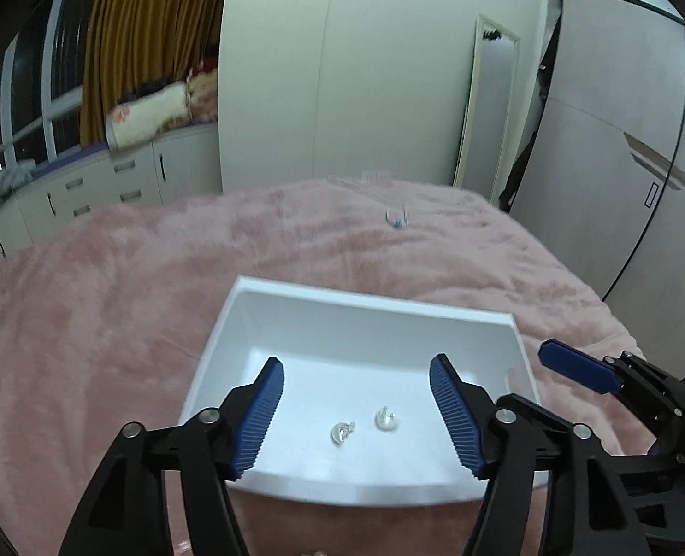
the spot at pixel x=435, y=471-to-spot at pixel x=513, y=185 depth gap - 1.39 m
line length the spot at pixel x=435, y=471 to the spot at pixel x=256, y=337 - 0.24 m
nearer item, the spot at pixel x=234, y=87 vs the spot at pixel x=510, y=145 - The spot at pixel x=234, y=87
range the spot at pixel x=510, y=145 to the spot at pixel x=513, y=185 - 0.29 m
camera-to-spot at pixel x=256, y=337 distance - 0.30 m
